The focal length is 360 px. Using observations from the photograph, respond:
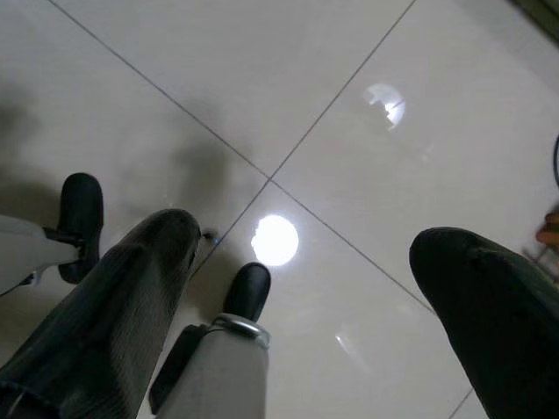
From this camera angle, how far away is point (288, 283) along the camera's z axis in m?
0.676

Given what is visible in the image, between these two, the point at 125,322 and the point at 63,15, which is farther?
the point at 63,15

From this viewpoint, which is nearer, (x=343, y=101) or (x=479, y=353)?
(x=479, y=353)

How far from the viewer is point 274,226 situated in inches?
26.08

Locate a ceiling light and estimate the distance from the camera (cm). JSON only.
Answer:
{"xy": [275, 240], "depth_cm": 66.2}

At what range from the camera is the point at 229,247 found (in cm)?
66.2

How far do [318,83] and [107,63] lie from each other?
0.388 meters

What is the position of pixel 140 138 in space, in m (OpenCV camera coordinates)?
(-0.246, -0.126, 0.623)

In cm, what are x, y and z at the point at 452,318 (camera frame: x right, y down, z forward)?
(4.1, 2.6, 8.4)

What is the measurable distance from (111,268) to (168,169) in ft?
2.012

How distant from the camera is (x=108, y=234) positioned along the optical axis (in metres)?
0.627

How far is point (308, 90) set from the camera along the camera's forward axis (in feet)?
2.103

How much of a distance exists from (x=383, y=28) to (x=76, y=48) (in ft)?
1.851

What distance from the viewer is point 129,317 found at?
6.3 cm

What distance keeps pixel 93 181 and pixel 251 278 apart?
33.9 cm

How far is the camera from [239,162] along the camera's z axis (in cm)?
67.1

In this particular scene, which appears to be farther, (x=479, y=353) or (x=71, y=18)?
(x=71, y=18)

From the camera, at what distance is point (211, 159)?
0.663m
